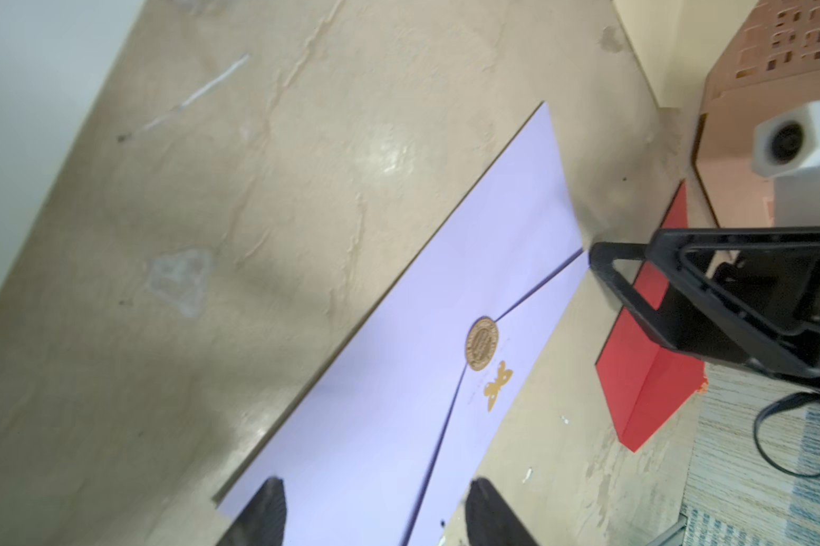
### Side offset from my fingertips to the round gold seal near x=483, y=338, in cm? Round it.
5 centimetres to the right

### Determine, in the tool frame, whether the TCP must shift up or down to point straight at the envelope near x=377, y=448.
down

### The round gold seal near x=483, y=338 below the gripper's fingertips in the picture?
no

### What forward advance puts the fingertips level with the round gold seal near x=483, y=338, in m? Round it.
0.09 metres

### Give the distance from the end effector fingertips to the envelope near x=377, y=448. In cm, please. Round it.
5 centimetres

